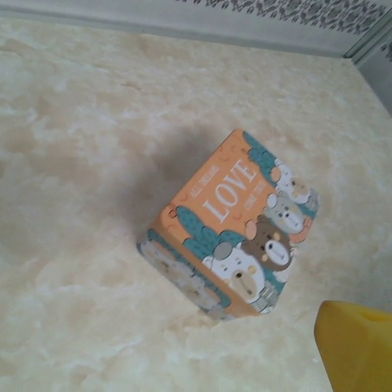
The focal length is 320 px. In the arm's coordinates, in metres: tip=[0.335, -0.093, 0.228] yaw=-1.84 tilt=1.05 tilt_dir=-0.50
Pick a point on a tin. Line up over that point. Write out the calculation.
Tin: pixel (232, 224)
Going straight down, the gripper lands at: (58, 365)
Error right in the image ≈ 0.130 m
Error up in the image ≈ 0.118 m
Image right, in the arm's axes = (cos(yaw), sin(yaw)) = (cos(-1.84), sin(-1.84)) = (-0.266, -0.964)
Image up, in the arm's axes = (-sin(yaw), cos(yaw)) = (0.964, -0.266)
Move = error right × image right + error up × image up = 0.130 × (-0.266, -0.964) + 0.118 × (0.964, -0.266) = (0.079, -0.157) m
Target = tip + move = (0.335, -0.093) + (0.079, -0.157) = (0.414, -0.250) m
Distance to move = √(0.079² + (-0.157)²) = 0.176 m
Already lined up (within 0.02 m)? 0.176 ≥ 0.02, so no
